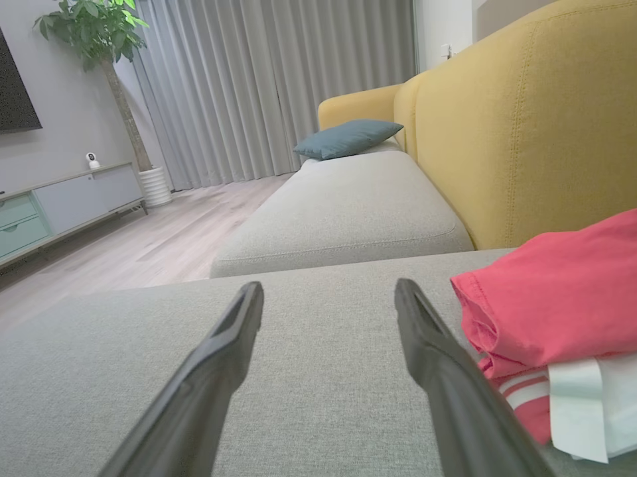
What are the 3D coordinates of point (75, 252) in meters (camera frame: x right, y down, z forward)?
(-1.766, 0.099, 2.370)

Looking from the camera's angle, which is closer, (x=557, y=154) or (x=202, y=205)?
(x=557, y=154)

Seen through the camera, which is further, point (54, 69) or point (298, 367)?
point (54, 69)

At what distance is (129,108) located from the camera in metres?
3.376

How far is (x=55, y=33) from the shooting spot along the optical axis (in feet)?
9.115

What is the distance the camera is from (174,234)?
7.603ft

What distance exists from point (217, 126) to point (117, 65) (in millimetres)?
1130

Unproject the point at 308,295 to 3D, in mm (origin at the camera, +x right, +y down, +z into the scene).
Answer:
(-12, 69, 391)

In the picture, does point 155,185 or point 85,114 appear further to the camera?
point 155,185

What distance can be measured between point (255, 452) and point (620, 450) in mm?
211

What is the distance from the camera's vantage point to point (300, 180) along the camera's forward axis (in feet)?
4.004

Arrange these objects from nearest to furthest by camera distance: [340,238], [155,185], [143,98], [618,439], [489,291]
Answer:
1. [618,439]
2. [489,291]
3. [340,238]
4. [155,185]
5. [143,98]

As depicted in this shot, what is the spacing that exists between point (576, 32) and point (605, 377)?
1.567 ft

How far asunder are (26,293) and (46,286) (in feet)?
0.322

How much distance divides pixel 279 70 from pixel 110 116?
175.1 centimetres

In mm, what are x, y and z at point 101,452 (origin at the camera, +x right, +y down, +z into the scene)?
(-165, 162, 233)

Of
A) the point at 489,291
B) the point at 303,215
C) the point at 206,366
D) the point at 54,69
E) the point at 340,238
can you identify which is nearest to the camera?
the point at 206,366

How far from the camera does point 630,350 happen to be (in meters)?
0.172

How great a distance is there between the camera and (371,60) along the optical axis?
11.359 ft

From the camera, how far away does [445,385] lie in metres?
0.069

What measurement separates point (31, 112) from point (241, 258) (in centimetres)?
277.5

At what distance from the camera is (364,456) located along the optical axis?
191 mm

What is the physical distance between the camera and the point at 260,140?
12.731ft
